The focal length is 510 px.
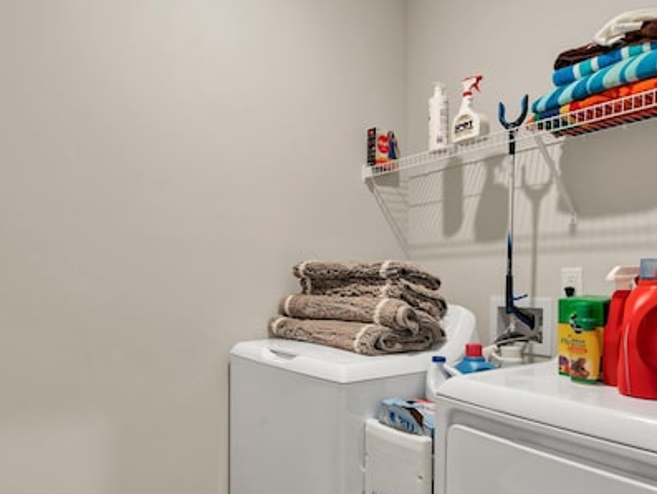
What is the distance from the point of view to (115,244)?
156 cm

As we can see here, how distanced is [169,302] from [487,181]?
125cm

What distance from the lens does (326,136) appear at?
2.11m

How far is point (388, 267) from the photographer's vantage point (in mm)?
1593

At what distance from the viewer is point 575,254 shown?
5.58 feet

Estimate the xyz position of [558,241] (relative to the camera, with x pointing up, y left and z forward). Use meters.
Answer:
(0.01, -0.75, 1.75)

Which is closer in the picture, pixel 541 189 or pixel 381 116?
pixel 541 189

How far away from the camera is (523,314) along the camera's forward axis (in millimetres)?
1781

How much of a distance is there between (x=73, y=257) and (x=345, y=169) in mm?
1138

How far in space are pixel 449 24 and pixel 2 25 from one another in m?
1.63

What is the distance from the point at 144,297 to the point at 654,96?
150 cm

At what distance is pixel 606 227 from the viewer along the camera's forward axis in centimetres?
164

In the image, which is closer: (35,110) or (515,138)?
(35,110)

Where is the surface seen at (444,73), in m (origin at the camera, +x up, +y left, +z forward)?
(0.70, -0.47, 2.20)

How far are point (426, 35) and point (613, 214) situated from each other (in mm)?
1141

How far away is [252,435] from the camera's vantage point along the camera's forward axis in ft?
5.27

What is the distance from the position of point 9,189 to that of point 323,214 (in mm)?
1128

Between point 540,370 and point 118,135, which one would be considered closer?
point 540,370

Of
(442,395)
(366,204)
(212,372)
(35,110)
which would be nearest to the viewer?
(442,395)

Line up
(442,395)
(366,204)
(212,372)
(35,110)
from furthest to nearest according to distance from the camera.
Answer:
1. (366,204)
2. (212,372)
3. (35,110)
4. (442,395)

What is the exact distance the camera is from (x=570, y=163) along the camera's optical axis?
1.74m

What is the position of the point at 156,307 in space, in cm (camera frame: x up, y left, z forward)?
(-20, 57, 163)

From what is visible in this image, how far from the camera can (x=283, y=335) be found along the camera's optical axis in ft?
5.82
